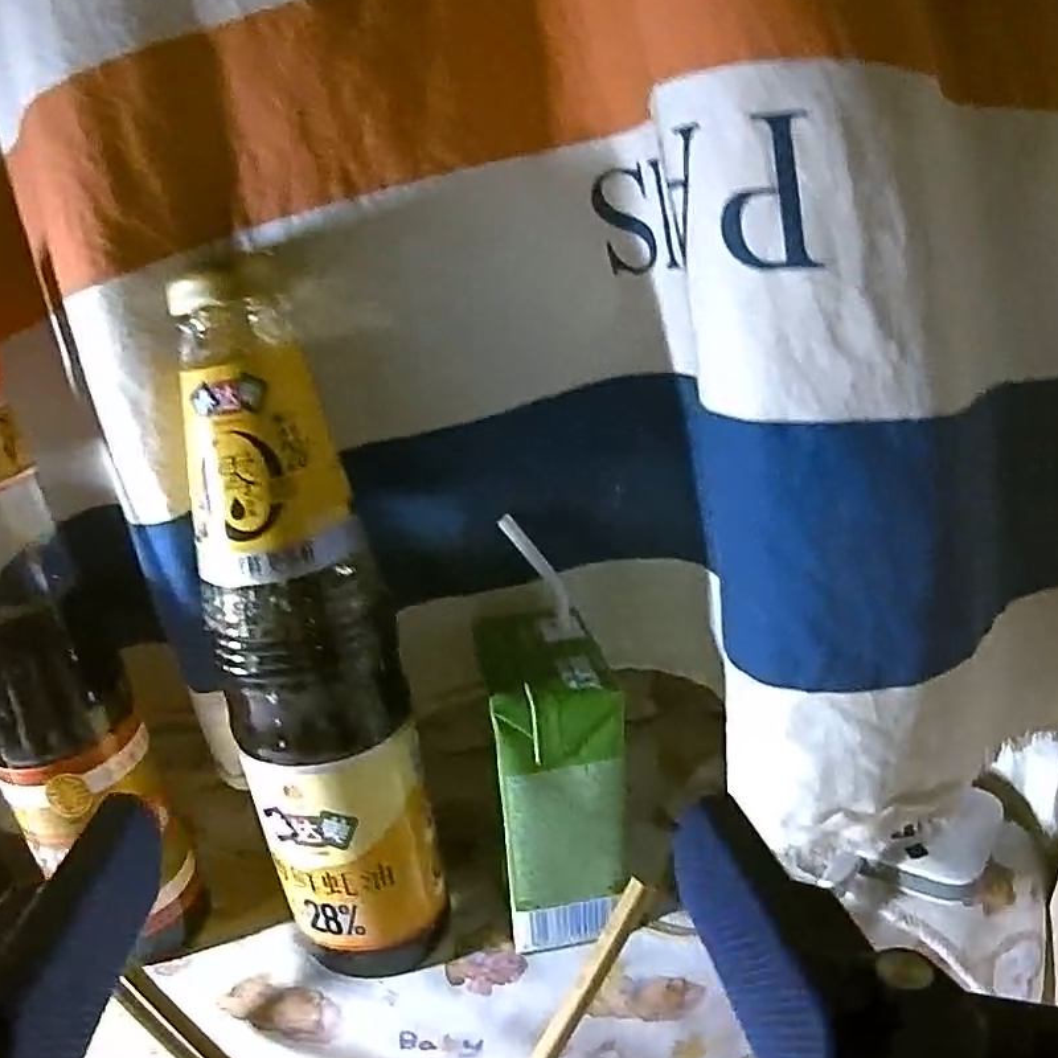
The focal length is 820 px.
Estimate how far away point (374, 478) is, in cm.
27.0
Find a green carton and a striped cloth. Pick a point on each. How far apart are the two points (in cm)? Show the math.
Green carton: at (556, 708), depth ≈ 24.2 cm
Striped cloth: at (667, 81), depth ≈ 14.8 cm
Offset in the image plane ≈ 14.8 cm
Depth offset = 24.2 − 14.8 = 9.4 cm
Total distance = √(offset in the image plane² + depth offset²) = √(14.8² + 9.4²) = 17.5 cm
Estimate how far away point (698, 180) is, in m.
0.15
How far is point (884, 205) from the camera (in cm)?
13.4
